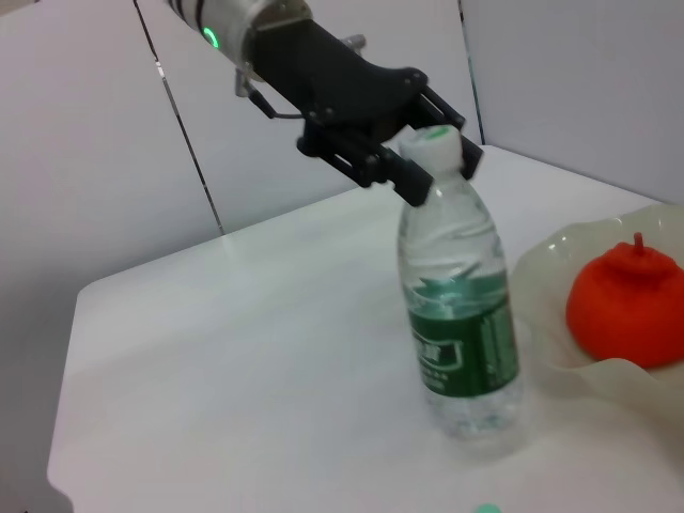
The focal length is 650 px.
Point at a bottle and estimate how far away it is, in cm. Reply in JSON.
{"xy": [452, 264], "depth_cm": 35.2}
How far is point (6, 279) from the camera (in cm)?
81.4
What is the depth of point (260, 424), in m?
0.48
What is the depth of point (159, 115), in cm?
80.6
